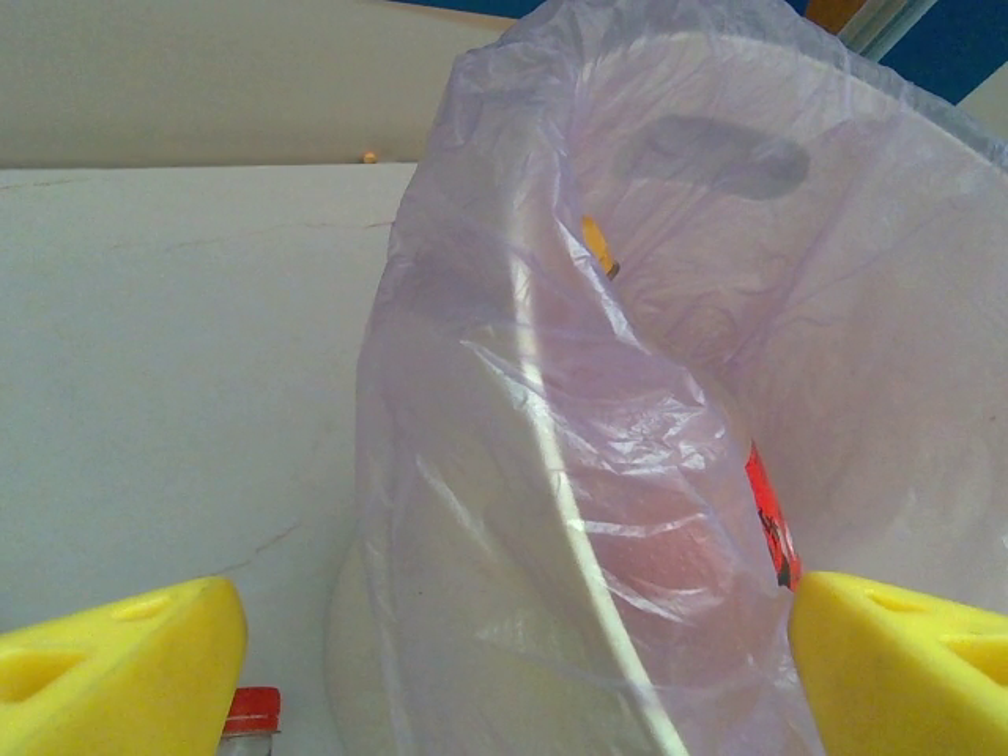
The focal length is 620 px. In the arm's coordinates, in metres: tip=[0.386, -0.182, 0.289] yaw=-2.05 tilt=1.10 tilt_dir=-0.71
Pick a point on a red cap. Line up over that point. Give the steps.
Red cap: pixel (252, 712)
Spot straight below the gripper: (295, 738)
Offset right in the picture ≈ -0.024 m
Offset up in the picture ≈ 0.007 m
Picture right, in the arm's axes = (cos(yaw), sin(yaw)) = (cos(-2.05), sin(-2.05)) = (-0.461, -0.887)
Picture up, in the arm's axes = (-sin(yaw), cos(yaw)) = (0.887, -0.461)
Move = offset right × picture right + offset up × picture up = -0.024 × (-0.461, -0.887) + 0.007 × (0.887, -0.461) = (0.017, 0.018) m
Target = tip + move = (0.386, -0.182) + (0.017, 0.018) = (0.403, -0.164) m
Distance to move = √(0.017² + 0.018²) = 0.025 m
Lined up before moving (within 0.02 m)? 0.025 ≥ 0.02, so no
